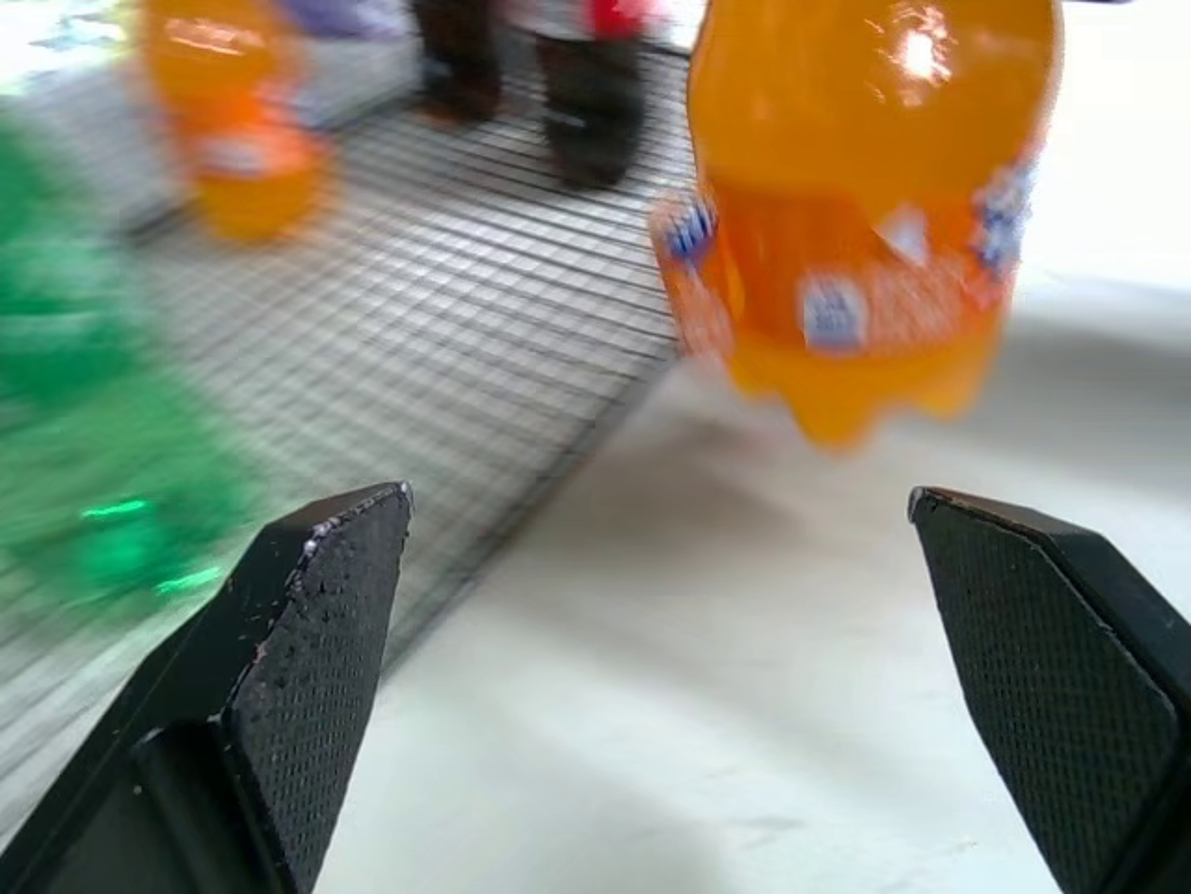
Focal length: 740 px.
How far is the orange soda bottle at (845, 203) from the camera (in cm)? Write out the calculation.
Physical size ≈ 5.9 cm
Edge pixels: (698, 171), (1018, 241)
Size in the image = √((1018 - 698)² + (241 - 171)²) = 328 px
Depth = focal length × physical size / size in the image = 740 × 5.9 / 328 = 13.3 cm
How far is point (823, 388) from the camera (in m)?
0.146
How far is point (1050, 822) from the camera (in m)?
0.073
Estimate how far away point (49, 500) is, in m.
0.163
